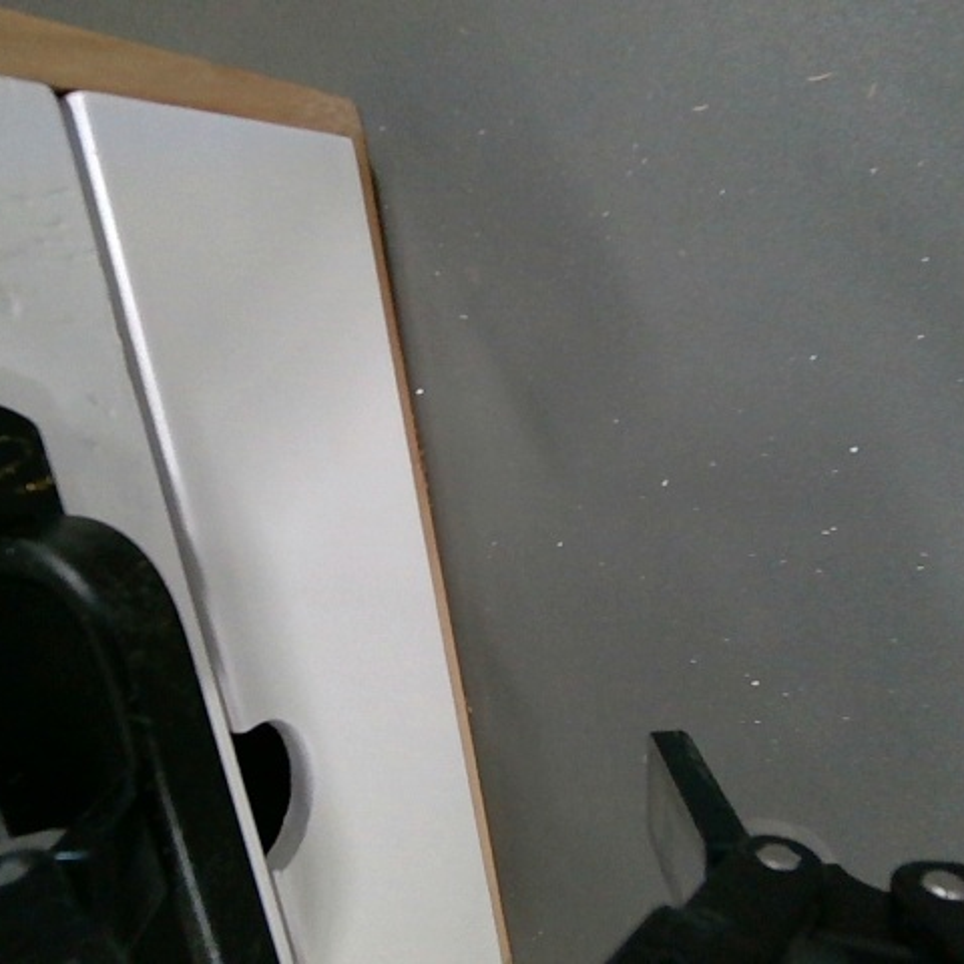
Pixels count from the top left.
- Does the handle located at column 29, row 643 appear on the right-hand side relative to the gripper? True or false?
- false
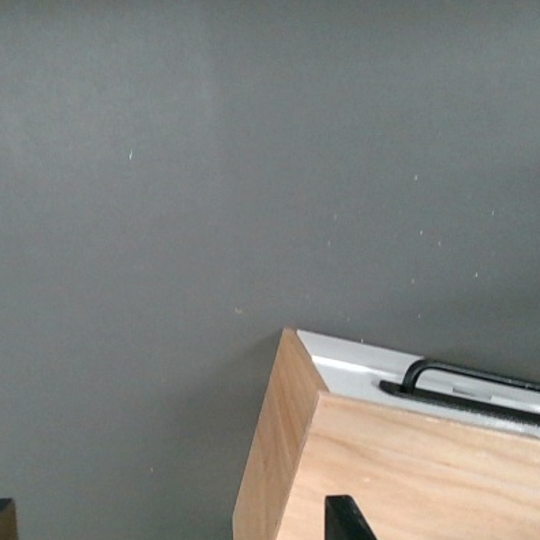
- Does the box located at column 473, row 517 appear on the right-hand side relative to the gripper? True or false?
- true
